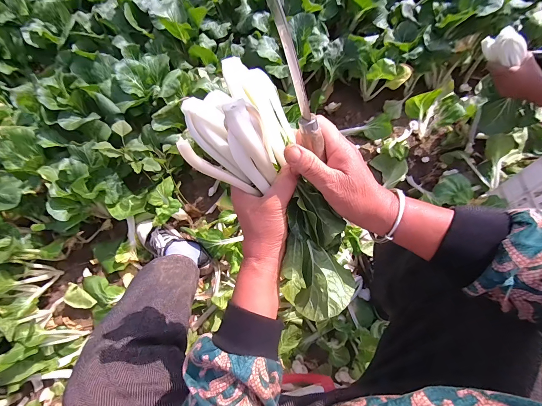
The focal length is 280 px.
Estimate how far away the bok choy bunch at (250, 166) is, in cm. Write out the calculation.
Edge pixels: (188, 97), (344, 308)
Physical size ≈ 26.9 cm
Size in pixels = √((344 - 188)² + (308 - 97)²) = 262 px
Distance from the camera = focal length × physical size / size in pixels = 280 × 26.9 / 262 = 28.7 cm
